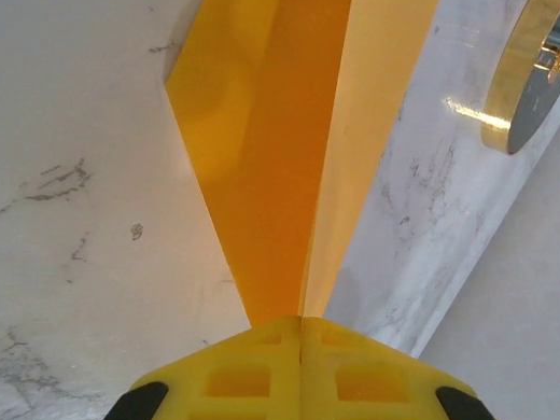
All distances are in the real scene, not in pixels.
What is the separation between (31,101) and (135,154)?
0.026 meters

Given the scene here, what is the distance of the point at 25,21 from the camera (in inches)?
2.91

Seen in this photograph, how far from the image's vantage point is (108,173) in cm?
10.0

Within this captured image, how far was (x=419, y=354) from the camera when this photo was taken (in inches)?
25.35

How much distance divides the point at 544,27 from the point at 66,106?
276mm

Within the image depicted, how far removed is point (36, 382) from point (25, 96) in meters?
0.078

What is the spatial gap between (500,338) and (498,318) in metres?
0.031

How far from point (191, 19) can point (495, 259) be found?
684 mm

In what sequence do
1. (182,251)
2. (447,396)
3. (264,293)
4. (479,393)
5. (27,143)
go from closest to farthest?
(447,396) → (27,143) → (264,293) → (182,251) → (479,393)

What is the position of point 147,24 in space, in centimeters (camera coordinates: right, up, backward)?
(-2.8, 3.9, -9.0)

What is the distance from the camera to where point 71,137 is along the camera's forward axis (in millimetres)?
90

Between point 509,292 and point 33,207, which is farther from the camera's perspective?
point 509,292

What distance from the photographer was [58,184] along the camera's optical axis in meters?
0.093

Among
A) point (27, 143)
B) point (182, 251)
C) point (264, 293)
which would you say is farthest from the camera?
point (182, 251)

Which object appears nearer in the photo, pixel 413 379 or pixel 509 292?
pixel 413 379

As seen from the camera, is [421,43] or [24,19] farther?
[421,43]

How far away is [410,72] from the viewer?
0.603 feet

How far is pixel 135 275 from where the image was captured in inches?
4.80

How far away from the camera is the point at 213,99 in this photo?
3.96 inches

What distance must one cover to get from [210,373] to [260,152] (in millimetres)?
55

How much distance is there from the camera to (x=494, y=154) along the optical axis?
1.246ft

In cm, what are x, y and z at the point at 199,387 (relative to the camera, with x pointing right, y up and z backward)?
(-1.2, -2.7, -6.4)

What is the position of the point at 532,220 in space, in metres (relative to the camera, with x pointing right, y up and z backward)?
(0.398, -0.016, -0.644)
